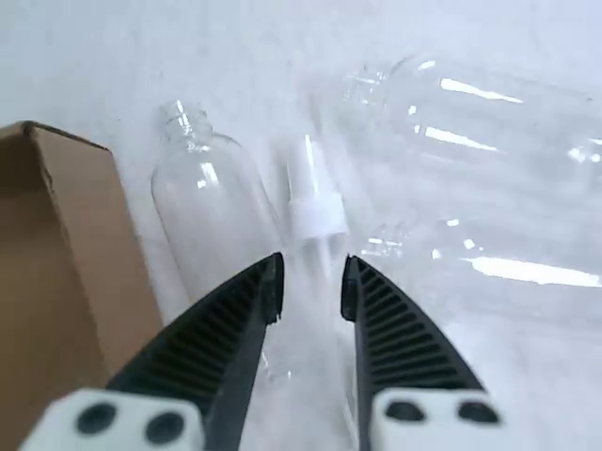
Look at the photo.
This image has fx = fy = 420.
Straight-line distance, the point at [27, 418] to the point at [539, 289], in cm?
Best guess: 23.0 centimetres.
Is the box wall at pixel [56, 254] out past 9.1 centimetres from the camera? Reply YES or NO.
YES
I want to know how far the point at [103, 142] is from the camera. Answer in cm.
19.5 centimetres, roughly.
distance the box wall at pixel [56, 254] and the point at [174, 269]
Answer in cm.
The distance is about 5.5 centimetres.
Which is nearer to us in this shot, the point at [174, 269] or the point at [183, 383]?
The point at [183, 383] sits closer.
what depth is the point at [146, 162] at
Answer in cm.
Roughly 19.2 centimetres from the viewpoint.
